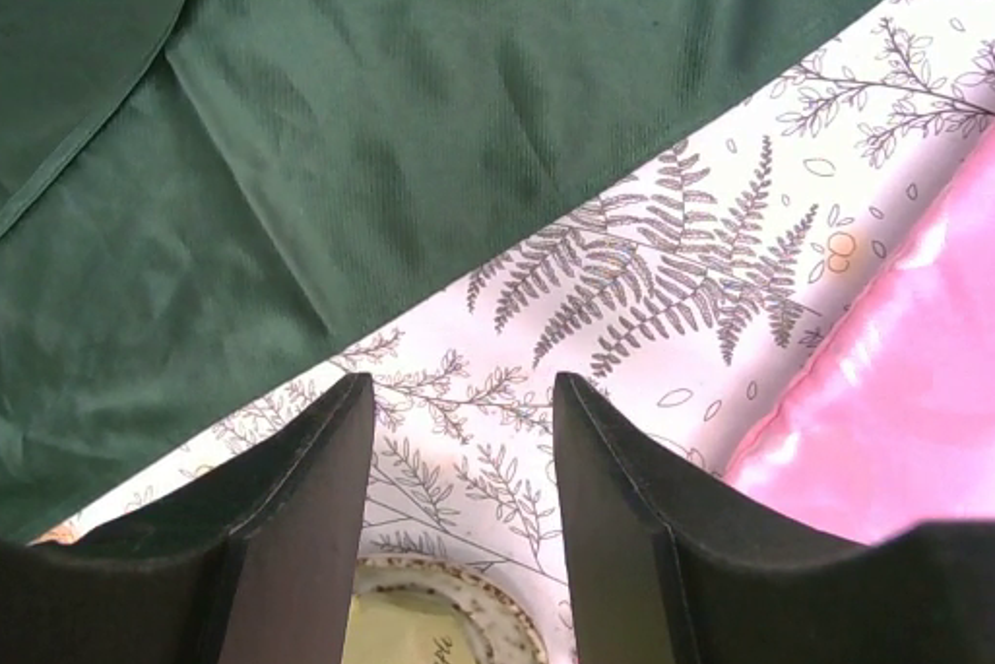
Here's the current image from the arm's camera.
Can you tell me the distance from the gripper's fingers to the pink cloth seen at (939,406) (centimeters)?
17.4
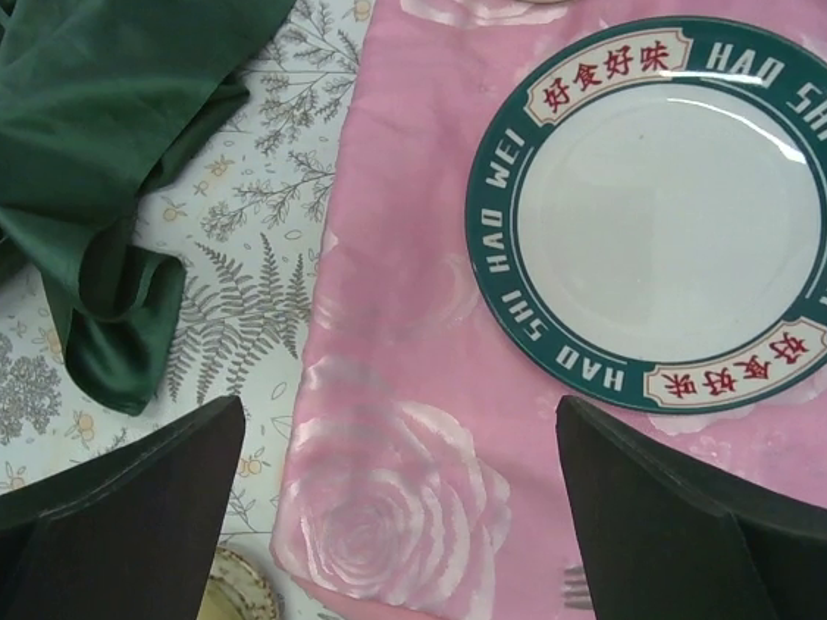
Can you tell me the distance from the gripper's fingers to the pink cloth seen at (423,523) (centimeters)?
16.9
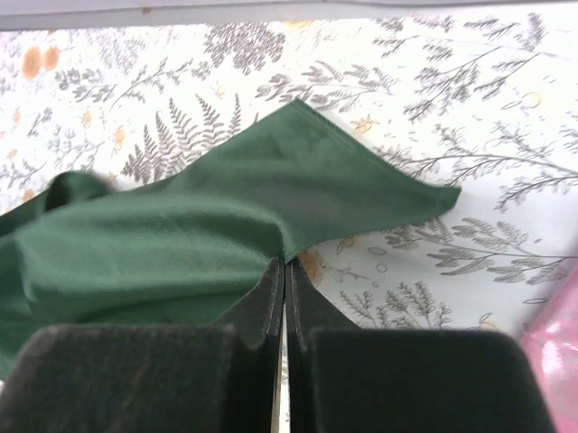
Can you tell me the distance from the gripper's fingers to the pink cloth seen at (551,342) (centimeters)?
14.1
